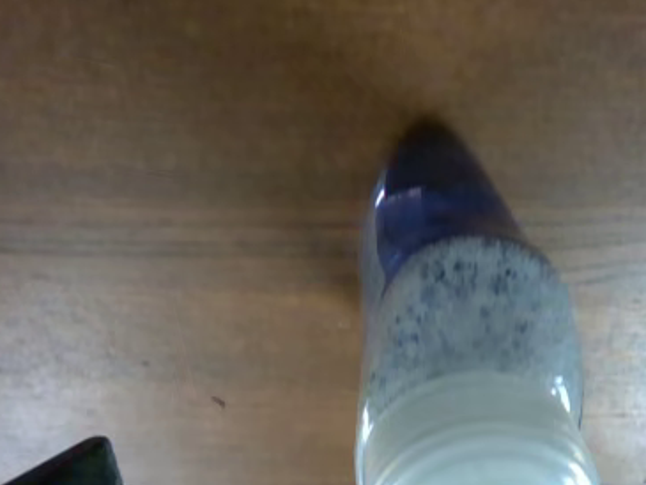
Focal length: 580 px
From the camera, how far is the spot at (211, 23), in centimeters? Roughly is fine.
About 19 centimeters from the camera.

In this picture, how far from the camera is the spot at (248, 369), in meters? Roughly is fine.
That's 0.24 meters.

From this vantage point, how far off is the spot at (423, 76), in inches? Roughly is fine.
That's 7 inches.

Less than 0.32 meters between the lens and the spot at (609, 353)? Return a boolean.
true

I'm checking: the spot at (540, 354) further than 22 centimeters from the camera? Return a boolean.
false

